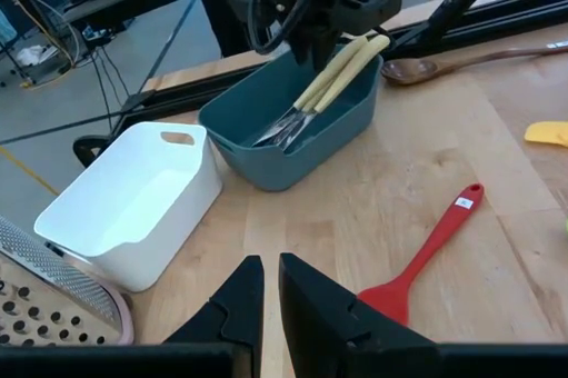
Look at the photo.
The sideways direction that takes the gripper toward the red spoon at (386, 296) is right.
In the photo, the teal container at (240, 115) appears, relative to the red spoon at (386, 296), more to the left.
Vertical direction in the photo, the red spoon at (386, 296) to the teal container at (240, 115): up.
